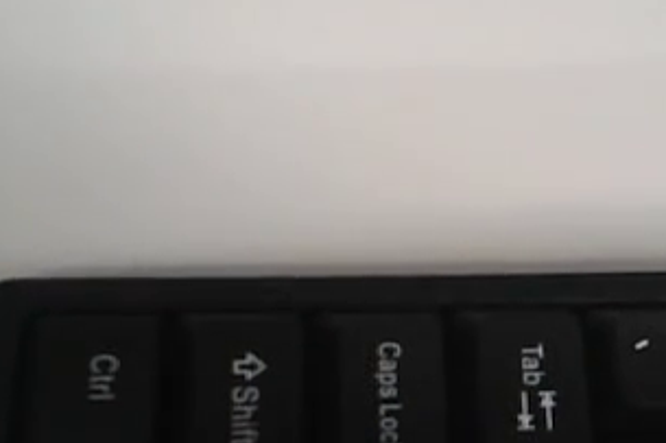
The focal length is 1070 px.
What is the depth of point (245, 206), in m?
0.173
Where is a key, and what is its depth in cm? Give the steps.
Location: (90, 400)
Opposite edges: (31, 388), (158, 388)
Size in pixels = 158 − 31 = 127 px
Actual size ≈ 1.7 cm
Distance from the camera = focal length × actual size ÷ size in pixels = 1070 × 1.7 ÷ 127 = 14.3 cm
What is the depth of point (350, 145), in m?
0.179
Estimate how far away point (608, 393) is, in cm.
14.5
